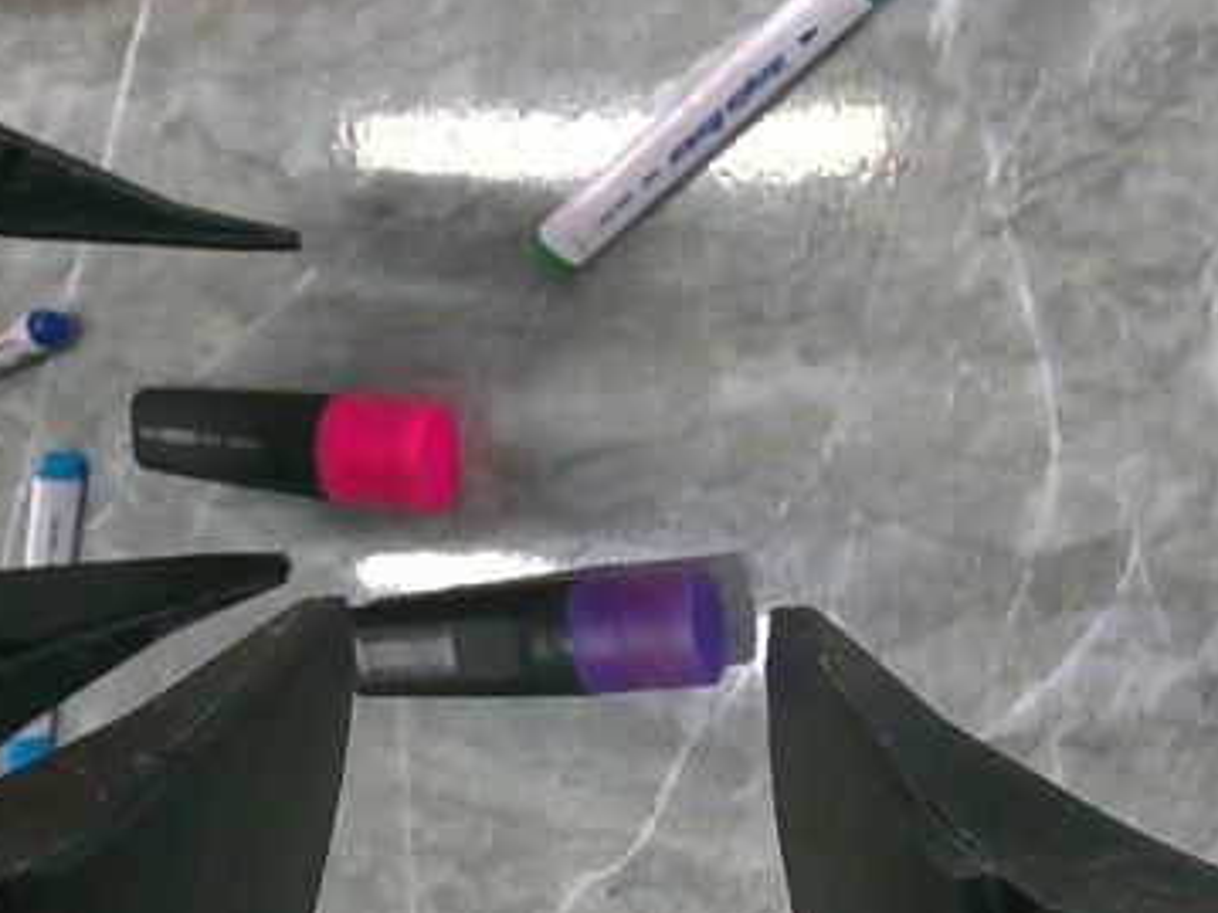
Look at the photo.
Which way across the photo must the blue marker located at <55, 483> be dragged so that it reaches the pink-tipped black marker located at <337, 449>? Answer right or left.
Right

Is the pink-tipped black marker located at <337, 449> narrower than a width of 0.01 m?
No

